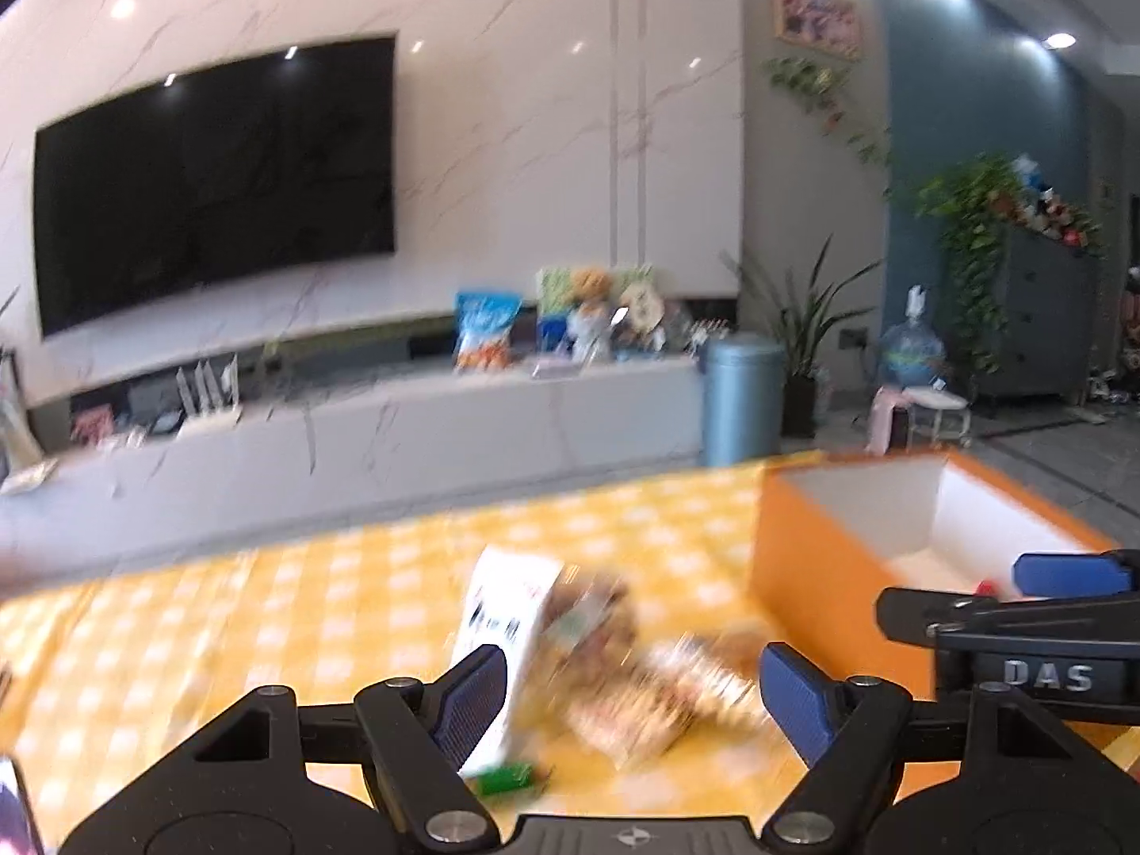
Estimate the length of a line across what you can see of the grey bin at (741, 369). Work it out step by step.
Actual span ≈ 23.3 cm
Edges: (704, 400), (782, 400)
Apparent span = 782 - 704 = 78 px
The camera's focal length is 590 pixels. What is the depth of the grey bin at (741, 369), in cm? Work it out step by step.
Depth = focal length × actual span / apparent span = 590 × 23.3 / 78 = 176.2 cm
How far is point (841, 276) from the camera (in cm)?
216.6
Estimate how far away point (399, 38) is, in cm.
122.6
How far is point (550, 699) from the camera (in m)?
0.321
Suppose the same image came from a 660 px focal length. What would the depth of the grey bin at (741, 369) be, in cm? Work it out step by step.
Depth = focal length × actual span / apparent span = 660 × 23.3 / 78 = 197.2 cm
